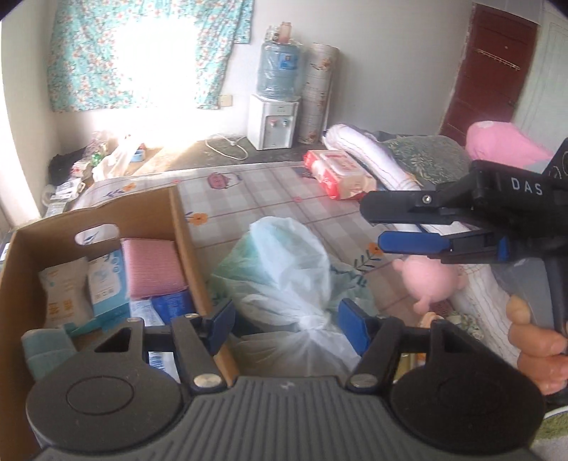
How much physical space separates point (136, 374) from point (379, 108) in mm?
2529

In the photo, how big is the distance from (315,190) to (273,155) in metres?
1.234

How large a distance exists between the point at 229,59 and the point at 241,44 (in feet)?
0.441

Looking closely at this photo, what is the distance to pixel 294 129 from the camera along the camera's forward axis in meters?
1.883

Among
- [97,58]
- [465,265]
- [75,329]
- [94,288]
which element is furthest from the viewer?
[97,58]

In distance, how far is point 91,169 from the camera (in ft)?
4.286

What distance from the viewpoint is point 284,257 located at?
0.940 feet

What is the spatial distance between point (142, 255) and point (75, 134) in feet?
6.020

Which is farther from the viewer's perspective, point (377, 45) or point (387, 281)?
point (377, 45)

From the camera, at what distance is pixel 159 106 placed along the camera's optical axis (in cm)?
149.9

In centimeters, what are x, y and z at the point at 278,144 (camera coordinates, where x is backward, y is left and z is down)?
(-180.6, 6.5, -69.1)

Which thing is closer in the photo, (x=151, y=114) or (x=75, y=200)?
(x=75, y=200)

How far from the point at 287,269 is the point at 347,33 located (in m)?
2.057

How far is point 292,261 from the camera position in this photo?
0.284 metres

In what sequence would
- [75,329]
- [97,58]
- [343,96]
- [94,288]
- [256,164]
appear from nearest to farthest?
[75,329]
[94,288]
[256,164]
[97,58]
[343,96]

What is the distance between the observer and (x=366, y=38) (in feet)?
5.102

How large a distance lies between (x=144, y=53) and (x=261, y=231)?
1724 mm

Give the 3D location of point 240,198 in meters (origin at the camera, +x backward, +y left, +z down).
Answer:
(-0.549, 0.099, -0.090)

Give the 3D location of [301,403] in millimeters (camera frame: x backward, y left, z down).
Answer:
(-52, -3, 37)

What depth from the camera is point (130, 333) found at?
0.081 meters

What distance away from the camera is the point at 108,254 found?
347 millimetres

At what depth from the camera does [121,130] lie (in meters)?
1.494

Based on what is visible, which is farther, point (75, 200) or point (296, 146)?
point (296, 146)
